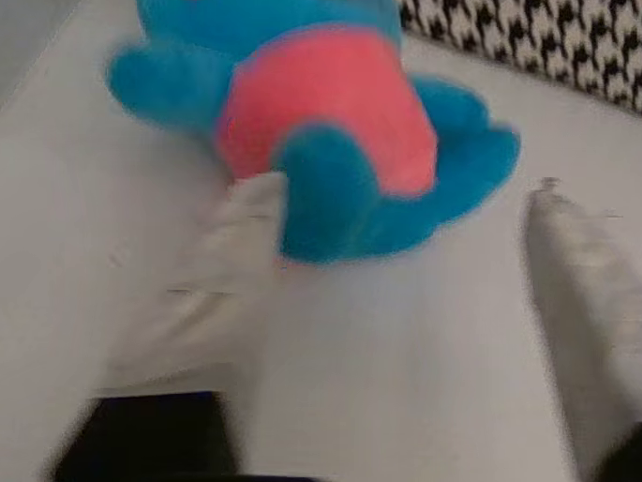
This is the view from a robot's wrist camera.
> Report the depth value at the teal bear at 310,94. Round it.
About 21 centimeters
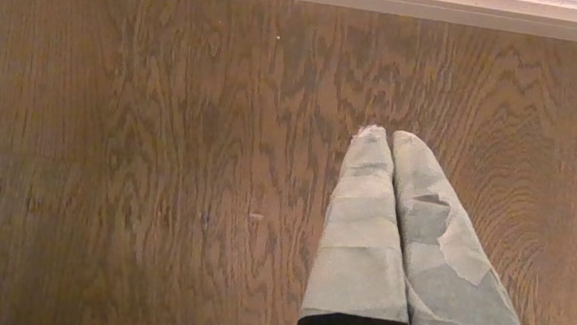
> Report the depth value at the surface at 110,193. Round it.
About 59 centimeters
